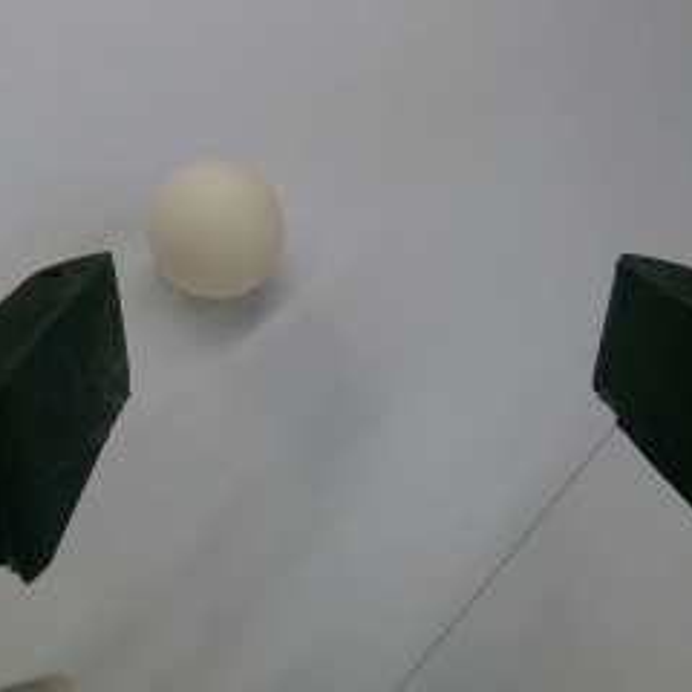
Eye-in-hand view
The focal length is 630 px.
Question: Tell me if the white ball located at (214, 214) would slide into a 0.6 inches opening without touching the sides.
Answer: No

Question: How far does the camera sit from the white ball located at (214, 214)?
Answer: About 6.6 inches from the camera.

